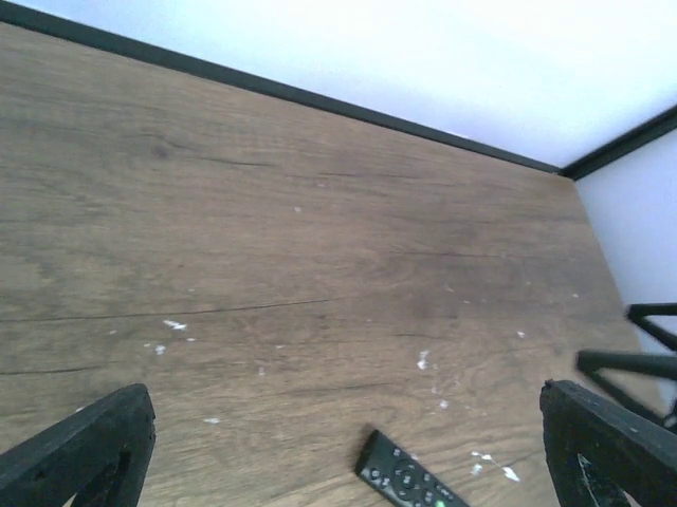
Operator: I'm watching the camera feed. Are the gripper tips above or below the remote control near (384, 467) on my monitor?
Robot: above
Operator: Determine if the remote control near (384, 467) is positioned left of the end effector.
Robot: no
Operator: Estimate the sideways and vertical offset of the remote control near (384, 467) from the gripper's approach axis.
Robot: 0.032 m to the right, 0.218 m down
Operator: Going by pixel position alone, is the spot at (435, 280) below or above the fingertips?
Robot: above
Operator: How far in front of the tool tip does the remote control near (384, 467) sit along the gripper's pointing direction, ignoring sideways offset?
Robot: 0.155 m
